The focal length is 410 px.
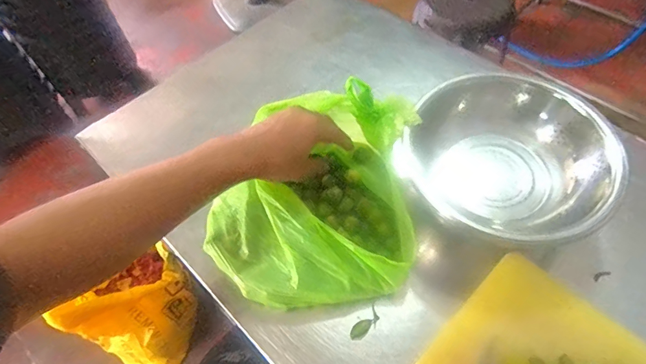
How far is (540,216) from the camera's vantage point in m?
0.494

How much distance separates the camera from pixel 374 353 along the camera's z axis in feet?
1.528

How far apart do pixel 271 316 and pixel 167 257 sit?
0.620 meters

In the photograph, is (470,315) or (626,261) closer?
(470,315)

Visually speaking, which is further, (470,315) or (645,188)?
(645,188)

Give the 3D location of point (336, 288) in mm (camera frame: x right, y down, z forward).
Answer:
(16, 126, 484)

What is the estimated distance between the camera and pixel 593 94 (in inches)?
61.62

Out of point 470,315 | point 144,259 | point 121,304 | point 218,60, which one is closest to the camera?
point 470,315

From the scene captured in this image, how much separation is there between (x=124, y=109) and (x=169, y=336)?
669mm

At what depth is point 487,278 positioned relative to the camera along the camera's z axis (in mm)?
484

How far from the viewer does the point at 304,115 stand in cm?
46.2

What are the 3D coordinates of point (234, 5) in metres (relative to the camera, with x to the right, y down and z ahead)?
(-0.440, -0.877, 2.034)

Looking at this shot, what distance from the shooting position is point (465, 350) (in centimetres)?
43.6

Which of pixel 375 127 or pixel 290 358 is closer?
pixel 290 358

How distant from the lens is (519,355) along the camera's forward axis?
429 millimetres

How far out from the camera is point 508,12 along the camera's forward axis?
1.292 m

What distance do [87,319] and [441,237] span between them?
0.783m

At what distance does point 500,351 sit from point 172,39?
203.6 centimetres

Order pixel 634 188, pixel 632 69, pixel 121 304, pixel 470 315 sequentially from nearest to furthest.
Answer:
1. pixel 470 315
2. pixel 634 188
3. pixel 121 304
4. pixel 632 69

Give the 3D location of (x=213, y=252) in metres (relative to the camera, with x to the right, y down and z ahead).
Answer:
(-0.135, 0.087, 0.506)

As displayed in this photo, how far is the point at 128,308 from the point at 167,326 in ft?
0.510

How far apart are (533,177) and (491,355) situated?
224 mm

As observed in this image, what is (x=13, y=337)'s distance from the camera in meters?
1.169
